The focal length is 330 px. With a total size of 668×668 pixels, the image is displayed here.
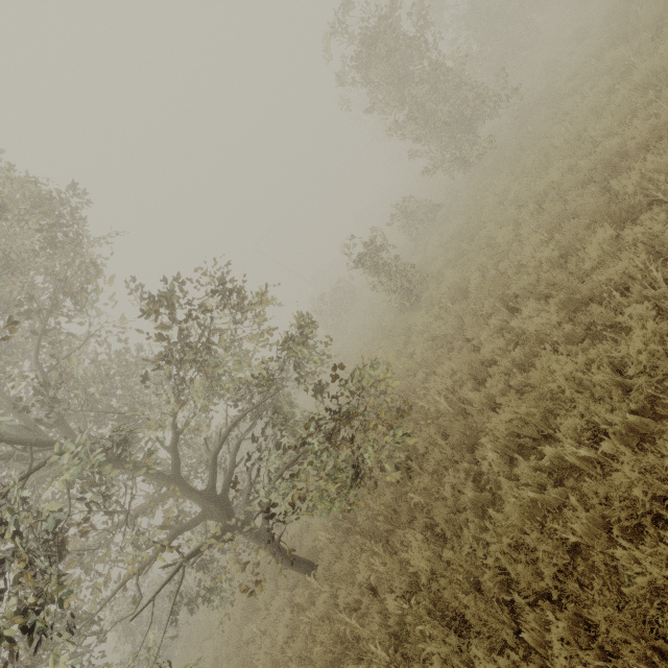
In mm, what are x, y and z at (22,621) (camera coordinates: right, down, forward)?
(-2419, 2233, 2594)

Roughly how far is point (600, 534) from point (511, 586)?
3.95 feet

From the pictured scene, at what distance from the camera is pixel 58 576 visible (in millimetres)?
3369

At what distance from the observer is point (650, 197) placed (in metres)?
5.00

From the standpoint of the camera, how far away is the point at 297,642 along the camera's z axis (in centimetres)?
635

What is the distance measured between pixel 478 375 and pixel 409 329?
16.8ft

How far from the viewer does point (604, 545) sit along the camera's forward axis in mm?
3279

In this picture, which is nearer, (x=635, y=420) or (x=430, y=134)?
(x=635, y=420)

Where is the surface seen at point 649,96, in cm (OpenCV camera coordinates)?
(584, -439, 618)

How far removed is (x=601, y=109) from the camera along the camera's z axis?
25.1 feet

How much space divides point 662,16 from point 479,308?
7.29 m

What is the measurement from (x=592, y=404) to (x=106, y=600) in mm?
7744

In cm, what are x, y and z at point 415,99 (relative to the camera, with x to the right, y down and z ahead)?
(287, -820, 1169)

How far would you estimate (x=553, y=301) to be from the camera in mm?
5285

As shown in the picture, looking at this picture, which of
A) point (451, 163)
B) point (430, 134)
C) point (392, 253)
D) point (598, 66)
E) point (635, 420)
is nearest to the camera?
point (635, 420)

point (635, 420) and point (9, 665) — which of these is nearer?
point (635, 420)

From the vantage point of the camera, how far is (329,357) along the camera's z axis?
7.17 metres

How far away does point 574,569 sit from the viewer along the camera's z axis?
339cm

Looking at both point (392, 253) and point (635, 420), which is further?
point (392, 253)

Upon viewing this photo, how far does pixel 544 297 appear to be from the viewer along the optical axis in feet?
20.1

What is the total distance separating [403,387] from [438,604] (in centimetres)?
445

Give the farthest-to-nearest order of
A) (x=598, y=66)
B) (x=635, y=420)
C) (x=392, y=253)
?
(x=392, y=253)
(x=598, y=66)
(x=635, y=420)
